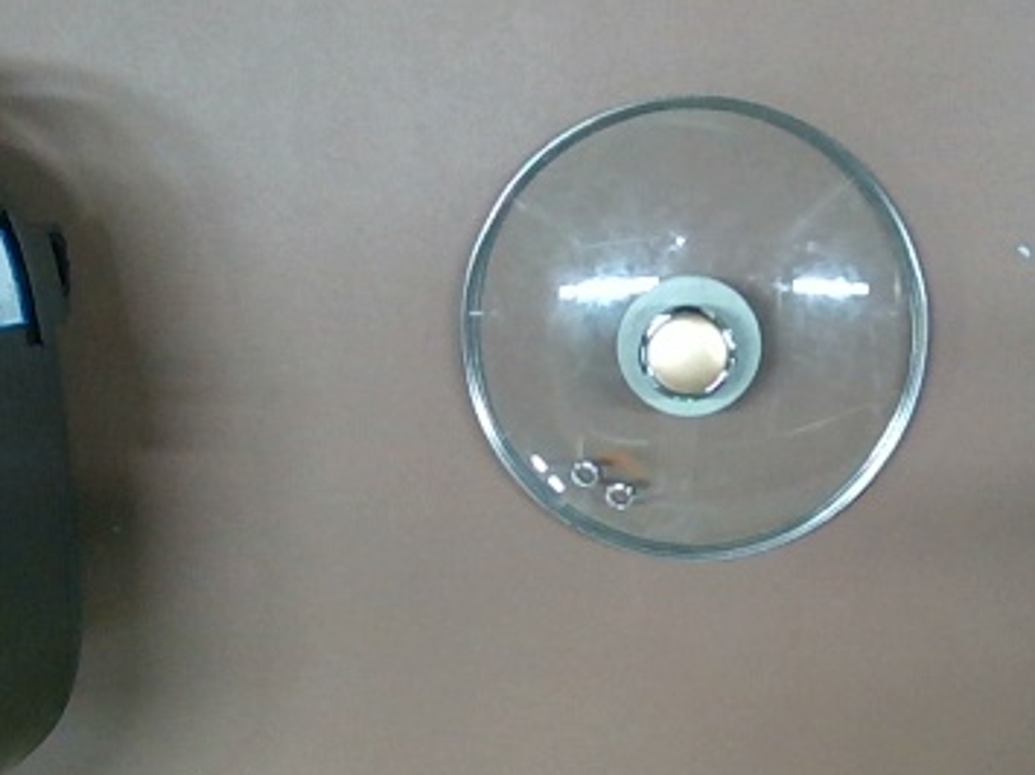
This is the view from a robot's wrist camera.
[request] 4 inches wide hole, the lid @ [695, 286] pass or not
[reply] no
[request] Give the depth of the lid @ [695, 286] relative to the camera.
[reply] 55.1 centimeters
